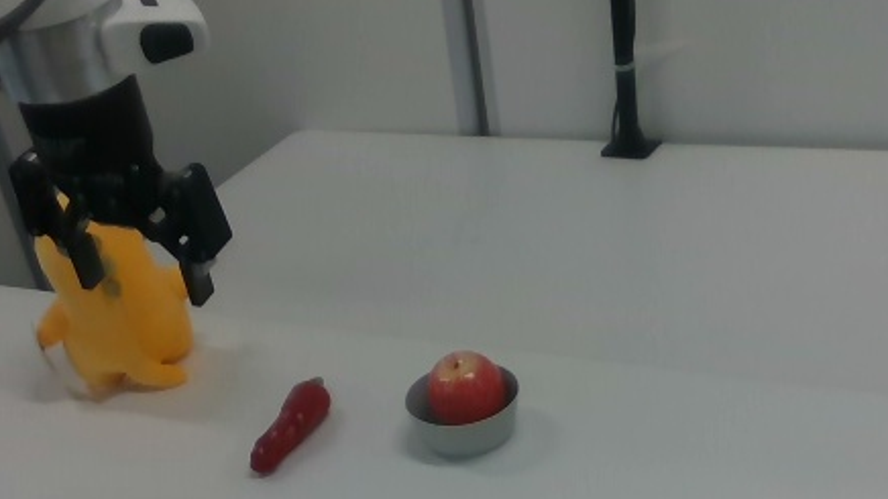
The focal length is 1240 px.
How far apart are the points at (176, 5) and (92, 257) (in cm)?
20.8
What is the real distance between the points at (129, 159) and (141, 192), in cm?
2.7
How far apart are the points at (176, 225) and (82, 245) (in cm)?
9.0
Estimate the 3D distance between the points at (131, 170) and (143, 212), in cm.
3.1
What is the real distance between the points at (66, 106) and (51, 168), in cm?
4.0
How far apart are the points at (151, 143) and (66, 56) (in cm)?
9.2
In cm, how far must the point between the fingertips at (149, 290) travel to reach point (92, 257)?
4.8
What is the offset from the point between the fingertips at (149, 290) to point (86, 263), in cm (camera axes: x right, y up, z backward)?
-4.5, 1.9, 0.3
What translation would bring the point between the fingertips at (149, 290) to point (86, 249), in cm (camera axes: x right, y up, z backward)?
-4.4, 2.9, 0.5
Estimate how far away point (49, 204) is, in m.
0.88
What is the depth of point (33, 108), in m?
0.78
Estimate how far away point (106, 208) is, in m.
0.83
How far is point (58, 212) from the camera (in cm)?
88.2
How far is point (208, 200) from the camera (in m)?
0.82
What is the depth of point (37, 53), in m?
0.72
